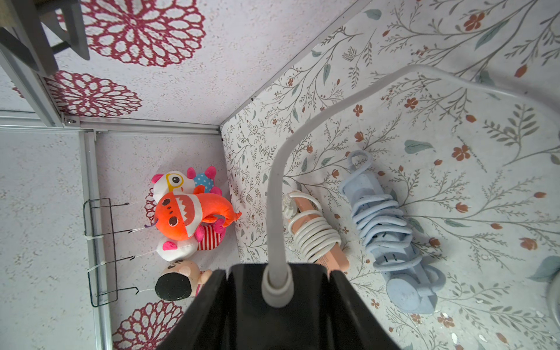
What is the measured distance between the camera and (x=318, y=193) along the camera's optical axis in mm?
397

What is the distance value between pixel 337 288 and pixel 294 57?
0.467 m

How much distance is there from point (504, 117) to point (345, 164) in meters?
0.189

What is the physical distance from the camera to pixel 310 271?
0.086 metres

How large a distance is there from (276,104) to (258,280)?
0.433 m

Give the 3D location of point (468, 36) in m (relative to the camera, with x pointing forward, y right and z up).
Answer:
(0.218, 0.214, 0.141)

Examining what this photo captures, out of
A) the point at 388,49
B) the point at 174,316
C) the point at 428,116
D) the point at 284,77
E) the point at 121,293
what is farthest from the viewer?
the point at 174,316

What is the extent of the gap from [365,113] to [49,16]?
1.176 ft

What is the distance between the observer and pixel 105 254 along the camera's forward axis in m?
0.512

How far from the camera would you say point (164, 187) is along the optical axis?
0.585m

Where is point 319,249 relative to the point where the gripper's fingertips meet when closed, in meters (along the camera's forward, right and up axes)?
(0.235, 0.069, -0.072)

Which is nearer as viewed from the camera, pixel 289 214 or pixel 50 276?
pixel 289 214

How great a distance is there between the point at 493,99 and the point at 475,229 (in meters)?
0.134

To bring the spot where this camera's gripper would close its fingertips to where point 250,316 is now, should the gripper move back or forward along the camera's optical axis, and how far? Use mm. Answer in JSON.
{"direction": "back", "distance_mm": 18}

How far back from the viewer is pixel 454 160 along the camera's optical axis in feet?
0.770

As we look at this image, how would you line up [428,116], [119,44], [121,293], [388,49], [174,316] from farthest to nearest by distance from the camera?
[174,316] > [121,293] > [119,44] > [388,49] > [428,116]

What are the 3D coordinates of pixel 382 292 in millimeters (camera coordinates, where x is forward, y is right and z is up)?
(314, 168, -182)

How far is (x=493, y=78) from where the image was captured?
20.6 centimetres

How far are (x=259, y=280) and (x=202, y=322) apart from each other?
0.084 feet

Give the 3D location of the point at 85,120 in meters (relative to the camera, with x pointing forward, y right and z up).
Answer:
(0.524, -0.516, 0.127)

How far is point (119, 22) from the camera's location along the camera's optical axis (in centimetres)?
29.8

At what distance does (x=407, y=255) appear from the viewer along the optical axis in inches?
9.71

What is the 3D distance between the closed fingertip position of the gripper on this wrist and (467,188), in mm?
260

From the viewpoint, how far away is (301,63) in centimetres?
40.4

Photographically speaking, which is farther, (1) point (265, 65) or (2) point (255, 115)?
(2) point (255, 115)

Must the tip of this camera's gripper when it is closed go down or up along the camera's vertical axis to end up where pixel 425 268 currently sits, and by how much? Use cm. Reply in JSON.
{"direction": "down", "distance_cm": 6.8}
